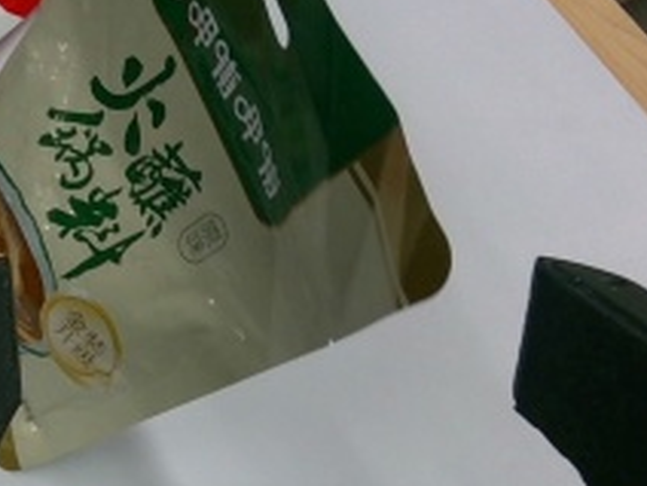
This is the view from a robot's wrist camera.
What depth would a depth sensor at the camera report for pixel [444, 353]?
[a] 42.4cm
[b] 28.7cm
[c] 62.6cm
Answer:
[b] 28.7cm
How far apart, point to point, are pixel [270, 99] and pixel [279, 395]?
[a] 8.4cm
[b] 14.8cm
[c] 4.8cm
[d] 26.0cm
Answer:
[b] 14.8cm
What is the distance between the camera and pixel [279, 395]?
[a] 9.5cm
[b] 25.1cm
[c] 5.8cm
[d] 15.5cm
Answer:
[b] 25.1cm
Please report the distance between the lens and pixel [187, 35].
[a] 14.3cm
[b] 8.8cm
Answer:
[a] 14.3cm
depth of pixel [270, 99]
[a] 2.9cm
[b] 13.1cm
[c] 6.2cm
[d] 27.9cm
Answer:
[b] 13.1cm
